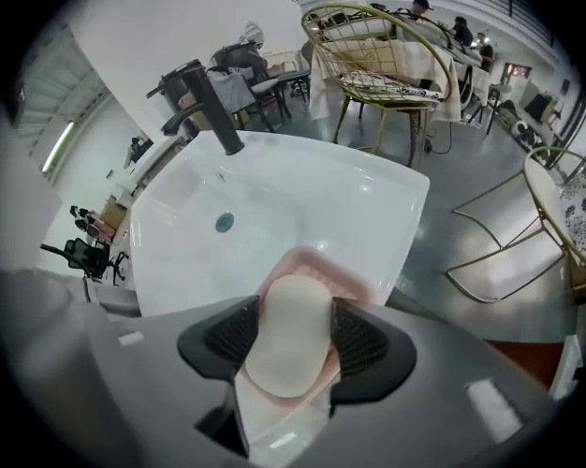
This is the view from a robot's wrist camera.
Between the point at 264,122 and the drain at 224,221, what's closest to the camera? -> The drain at 224,221 is closer to the camera.
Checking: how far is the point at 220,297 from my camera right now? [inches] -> Roughly 11.0 inches.
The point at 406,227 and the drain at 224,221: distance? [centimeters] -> Somewhere around 37.9 centimeters.
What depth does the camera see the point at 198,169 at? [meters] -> Approximately 0.376 meters.
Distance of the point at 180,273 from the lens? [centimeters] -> About 32.9 centimeters.
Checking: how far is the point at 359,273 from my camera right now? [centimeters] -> Somewhere near 12.5 centimeters.
